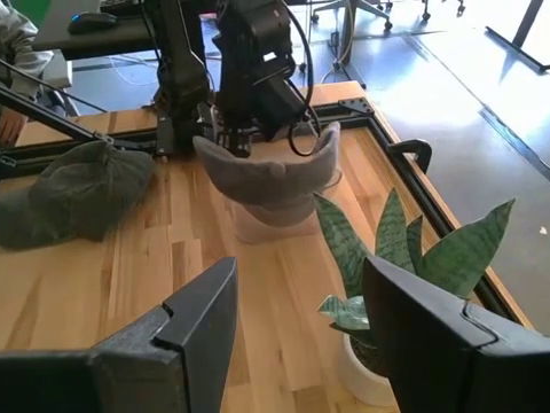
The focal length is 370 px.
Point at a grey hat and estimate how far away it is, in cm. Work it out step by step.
Pixel: (79, 199)
Endpoints: (2, 246), (149, 156)
Apparent size = √((149 − 2)² + (246 − 156)²) = 172 px
True size ≈ 26.7 cm
Depth = focal length × true size / apparent size = 370 × 26.7 / 172 = 57.4 cm
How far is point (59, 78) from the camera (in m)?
1.27
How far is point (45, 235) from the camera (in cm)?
57.8
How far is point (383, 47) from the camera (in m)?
3.07
